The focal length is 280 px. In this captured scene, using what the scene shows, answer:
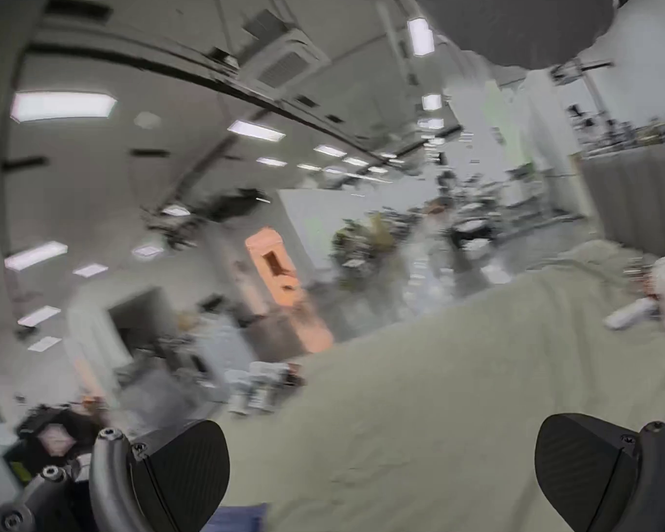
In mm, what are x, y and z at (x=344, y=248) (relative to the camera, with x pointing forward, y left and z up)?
(7081, -310, 443)

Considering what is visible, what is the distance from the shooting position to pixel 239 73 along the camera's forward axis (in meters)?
2.756

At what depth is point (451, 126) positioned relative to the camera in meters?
6.524

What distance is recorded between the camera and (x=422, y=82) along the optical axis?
6.011 m

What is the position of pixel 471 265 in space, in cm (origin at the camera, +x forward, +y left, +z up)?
(309.4, -169.8, 2.3)

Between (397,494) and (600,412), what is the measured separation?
39.0 centimetres

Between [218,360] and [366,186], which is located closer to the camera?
[218,360]

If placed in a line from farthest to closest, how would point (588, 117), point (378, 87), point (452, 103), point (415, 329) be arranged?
point (378, 87)
point (452, 103)
point (588, 117)
point (415, 329)

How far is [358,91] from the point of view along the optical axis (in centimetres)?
702.9

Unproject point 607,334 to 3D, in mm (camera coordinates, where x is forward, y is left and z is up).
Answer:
(383, -596, -147)

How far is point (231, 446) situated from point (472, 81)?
22.522 feet

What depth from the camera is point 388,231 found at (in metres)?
7.459

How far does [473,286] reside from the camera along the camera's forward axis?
7.975 feet

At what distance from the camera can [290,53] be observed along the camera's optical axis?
275.2 cm

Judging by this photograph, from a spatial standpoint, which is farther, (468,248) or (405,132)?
(405,132)

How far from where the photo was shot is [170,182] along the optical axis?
763.6 centimetres

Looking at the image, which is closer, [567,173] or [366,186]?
[567,173]

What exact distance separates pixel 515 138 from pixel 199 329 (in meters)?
4.610

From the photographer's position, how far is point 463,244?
3766 mm

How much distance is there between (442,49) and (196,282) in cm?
878.5

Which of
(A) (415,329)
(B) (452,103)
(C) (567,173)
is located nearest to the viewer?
(A) (415,329)

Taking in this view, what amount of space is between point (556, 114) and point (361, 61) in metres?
5.583

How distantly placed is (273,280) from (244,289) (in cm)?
97.1
